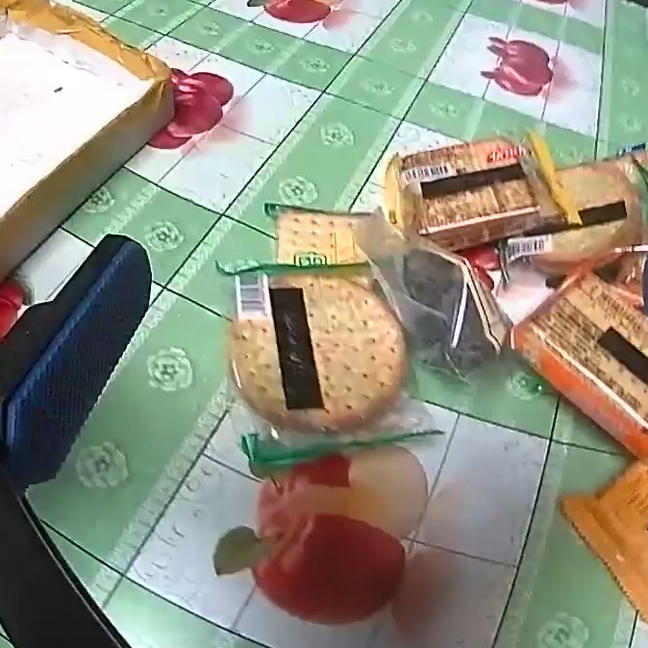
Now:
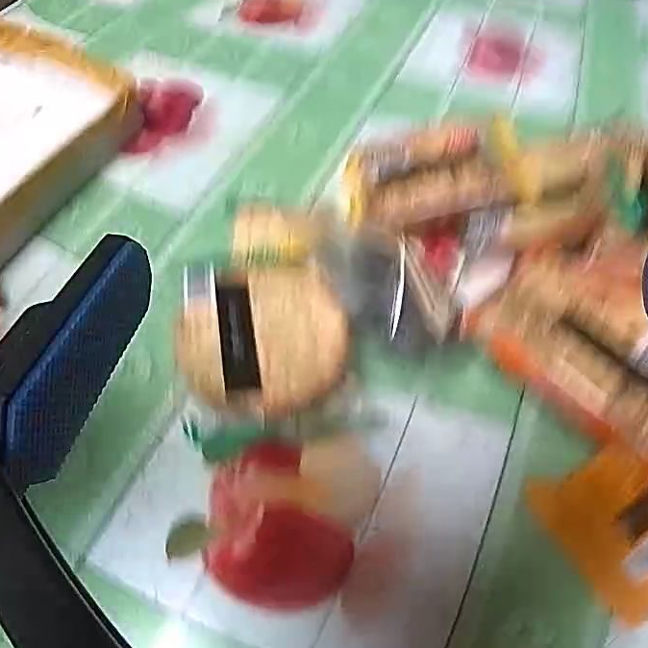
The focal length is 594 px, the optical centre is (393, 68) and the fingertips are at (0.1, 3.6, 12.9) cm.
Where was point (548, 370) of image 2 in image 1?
[589, 387]
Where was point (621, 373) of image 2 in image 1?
out of view
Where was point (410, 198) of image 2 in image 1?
[453, 209]
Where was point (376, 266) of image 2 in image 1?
[433, 279]
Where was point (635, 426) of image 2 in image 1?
out of view
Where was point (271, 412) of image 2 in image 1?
[332, 425]
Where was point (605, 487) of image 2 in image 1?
[638, 499]
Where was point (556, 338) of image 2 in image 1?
[597, 356]
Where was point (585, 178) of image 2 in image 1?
[622, 197]
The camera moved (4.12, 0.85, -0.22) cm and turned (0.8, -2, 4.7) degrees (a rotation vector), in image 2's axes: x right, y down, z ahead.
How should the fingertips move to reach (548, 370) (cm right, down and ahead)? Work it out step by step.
In image 1: (589, 387)
Lens distortion: too large to triangulate
Estimated depth ≈ 21.5 cm
Right of the camera ≈ 6.3 cm
Down from the camera ≈ 12.4 cm
Offset = (right, down, depth) - fingertips = (6.3, 12.4, 21.5) - (0.1, 3.6, 12.9) = (6.2, 8.8, 8.6) cm
If I closed now, would that point be between the fingertips? no
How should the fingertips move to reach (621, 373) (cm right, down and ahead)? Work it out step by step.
In image 1: out of view, so can't triangulate
Estimated depth ≈ 21.2 cm
Right of the camera ≈ 9.6 cm
Down from the camera ≈ 12.8 cm
Offset = (right, down, depth) - fingertips = (9.6, 12.8, 21.2) - (0.1, 3.6, 12.9) = (9.5, 9.2, 8.3) cm
If I closed now, would that point be between the fingertips? no
